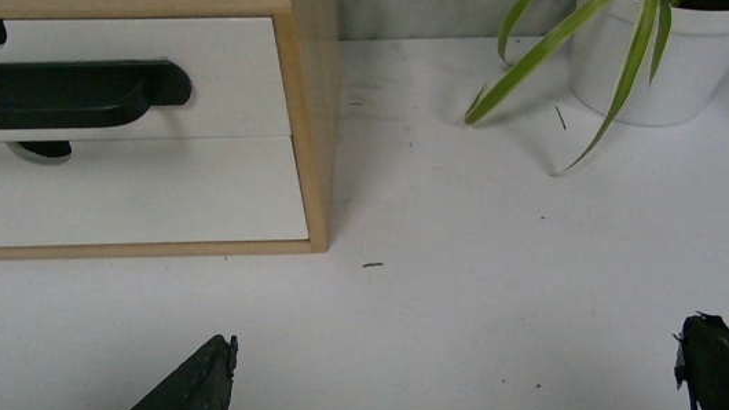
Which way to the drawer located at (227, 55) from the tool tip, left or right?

Left

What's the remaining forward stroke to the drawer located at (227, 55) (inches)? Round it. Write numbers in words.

Nine inches

